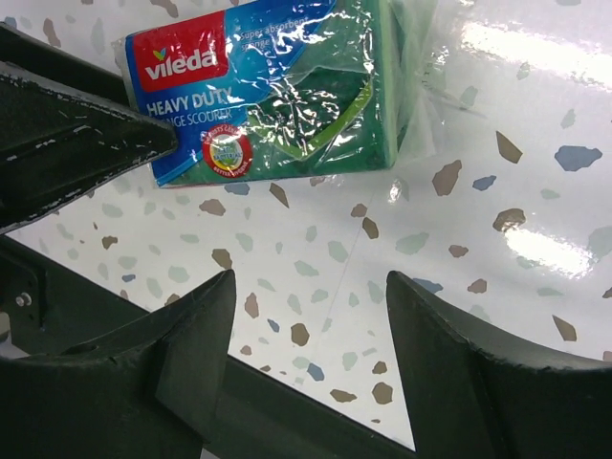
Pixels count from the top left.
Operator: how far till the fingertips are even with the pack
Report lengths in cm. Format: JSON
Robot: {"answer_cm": 6.1}
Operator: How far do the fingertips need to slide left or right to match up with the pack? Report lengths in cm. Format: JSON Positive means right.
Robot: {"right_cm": -1.3}
